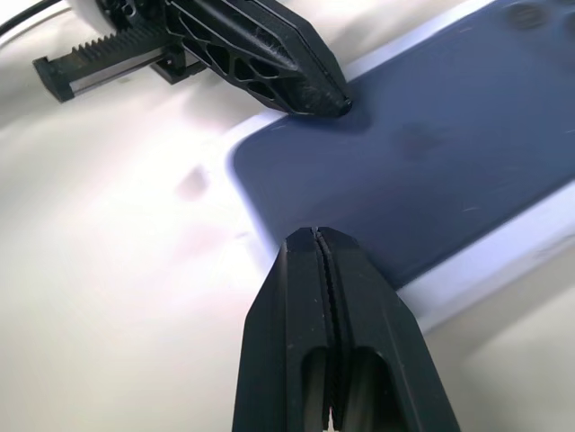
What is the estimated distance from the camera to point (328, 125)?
0.119m

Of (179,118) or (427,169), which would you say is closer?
(427,169)

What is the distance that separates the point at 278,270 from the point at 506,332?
0.082 m

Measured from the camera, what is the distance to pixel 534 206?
0.093 metres

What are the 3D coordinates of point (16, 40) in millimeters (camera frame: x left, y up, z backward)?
(206, 135, -272)

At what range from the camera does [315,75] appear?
0.110 meters

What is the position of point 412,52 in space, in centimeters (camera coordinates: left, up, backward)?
(-4.7, 5.9, -12.8)

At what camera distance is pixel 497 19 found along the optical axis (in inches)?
5.06

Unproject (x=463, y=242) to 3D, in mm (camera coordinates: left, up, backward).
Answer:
(-46, -7, -91)

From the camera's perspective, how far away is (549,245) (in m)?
0.096

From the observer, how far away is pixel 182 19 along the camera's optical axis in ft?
0.407

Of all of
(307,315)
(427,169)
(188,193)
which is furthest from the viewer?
(188,193)

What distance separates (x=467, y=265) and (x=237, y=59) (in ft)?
0.312

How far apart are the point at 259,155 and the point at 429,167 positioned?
0.174 feet

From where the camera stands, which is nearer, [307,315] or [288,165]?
[307,315]

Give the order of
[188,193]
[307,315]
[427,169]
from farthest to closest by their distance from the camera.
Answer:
[188,193] > [427,169] > [307,315]

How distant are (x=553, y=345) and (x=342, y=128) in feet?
0.303

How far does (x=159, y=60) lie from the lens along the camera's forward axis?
0.148m

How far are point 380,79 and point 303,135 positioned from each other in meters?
0.036

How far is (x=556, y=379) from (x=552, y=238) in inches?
1.71

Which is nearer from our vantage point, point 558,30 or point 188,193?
point 558,30

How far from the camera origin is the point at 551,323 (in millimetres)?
108

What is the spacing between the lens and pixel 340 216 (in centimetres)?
10.3
